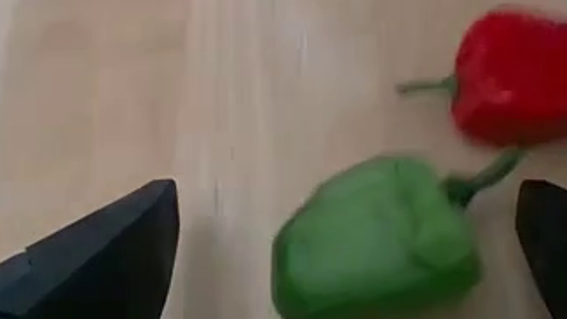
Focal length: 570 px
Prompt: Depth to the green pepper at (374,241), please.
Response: 9.4 cm

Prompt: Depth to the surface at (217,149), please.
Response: 12.7 cm

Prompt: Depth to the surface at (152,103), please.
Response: 13.3 cm

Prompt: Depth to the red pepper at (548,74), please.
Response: 10.0 cm

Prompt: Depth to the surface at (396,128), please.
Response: 12.2 cm

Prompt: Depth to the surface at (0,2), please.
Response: 14.8 cm

